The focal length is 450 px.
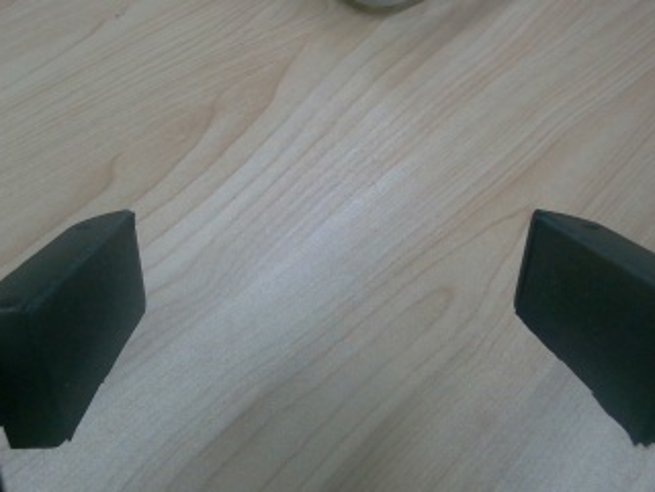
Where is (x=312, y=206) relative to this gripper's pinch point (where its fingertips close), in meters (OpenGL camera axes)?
(-0.004, 0.011, -0.060)

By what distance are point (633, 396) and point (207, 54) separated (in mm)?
219

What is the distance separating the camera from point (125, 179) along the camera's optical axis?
0.174m

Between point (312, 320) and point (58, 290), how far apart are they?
8.6cm

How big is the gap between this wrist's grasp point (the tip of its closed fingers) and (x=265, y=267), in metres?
0.051

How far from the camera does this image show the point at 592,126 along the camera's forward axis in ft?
0.641

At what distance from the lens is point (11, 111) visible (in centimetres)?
19.4

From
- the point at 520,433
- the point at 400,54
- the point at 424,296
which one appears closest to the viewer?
the point at 520,433

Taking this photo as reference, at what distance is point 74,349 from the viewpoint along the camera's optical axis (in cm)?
7.1

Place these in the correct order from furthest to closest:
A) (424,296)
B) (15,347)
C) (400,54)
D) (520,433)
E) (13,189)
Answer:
(400,54), (13,189), (424,296), (520,433), (15,347)

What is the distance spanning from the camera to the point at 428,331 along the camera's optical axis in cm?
14.2

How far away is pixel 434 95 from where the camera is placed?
0.673ft

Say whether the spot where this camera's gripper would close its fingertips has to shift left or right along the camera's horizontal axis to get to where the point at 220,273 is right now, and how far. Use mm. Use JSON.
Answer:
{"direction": "left", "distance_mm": 35}

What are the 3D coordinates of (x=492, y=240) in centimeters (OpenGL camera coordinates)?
(5.8, 0.2, -16.1)

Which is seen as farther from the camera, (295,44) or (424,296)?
(295,44)

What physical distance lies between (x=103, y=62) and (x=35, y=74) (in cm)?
3.3

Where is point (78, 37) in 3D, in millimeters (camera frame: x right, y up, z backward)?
(-132, 110, -227)

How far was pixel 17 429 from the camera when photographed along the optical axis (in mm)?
65

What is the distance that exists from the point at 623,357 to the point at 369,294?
0.082 metres

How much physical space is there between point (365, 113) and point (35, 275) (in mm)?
157

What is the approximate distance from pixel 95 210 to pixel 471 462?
15.3 cm

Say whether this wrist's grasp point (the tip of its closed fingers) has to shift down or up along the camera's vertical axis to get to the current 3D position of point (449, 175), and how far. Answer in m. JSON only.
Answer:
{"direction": "up", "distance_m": 0.023}

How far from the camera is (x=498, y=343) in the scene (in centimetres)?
14.0

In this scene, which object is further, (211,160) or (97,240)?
(211,160)

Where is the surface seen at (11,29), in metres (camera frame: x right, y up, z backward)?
(-0.172, 0.118, -0.231)

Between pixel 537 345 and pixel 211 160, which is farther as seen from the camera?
pixel 211 160

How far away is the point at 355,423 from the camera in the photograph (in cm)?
12.6
